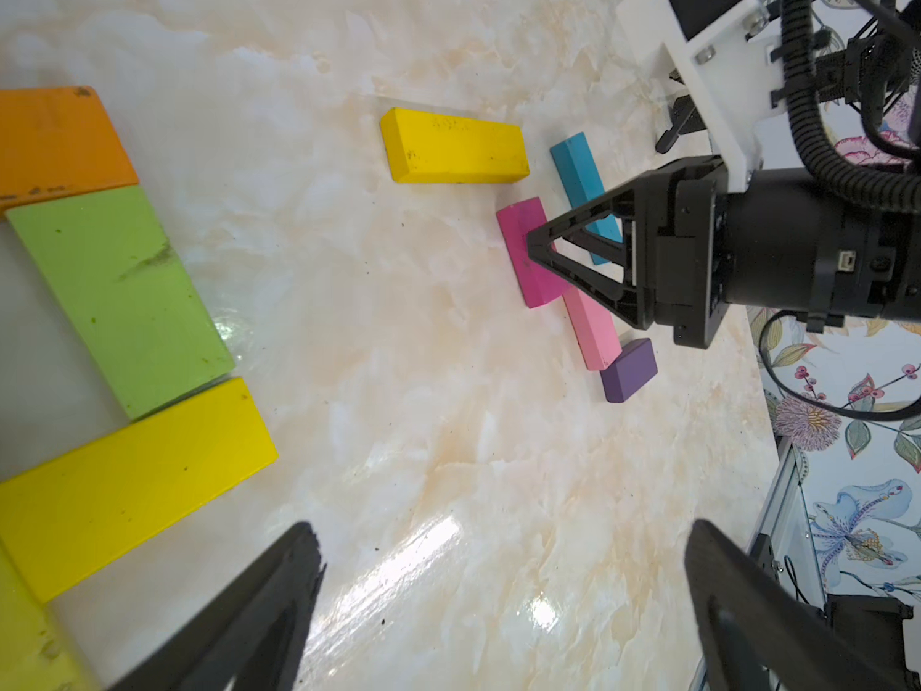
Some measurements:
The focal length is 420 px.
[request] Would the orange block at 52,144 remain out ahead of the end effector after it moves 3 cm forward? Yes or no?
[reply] Yes
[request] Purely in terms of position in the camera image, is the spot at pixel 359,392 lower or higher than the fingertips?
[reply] Higher
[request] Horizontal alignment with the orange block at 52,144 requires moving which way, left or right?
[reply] Left
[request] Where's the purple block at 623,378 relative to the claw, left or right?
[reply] Right
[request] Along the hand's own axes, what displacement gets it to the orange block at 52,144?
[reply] 12.5 cm to the left / 7.5 cm up / 5.9 cm forward
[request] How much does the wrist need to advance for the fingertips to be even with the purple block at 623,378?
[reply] Around 18.7 cm
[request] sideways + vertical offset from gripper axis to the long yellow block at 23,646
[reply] 11.5 cm to the left / 2.4 cm down
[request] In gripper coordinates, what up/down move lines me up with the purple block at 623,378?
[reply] 8.9 cm down
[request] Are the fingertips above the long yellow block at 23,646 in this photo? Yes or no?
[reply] Yes
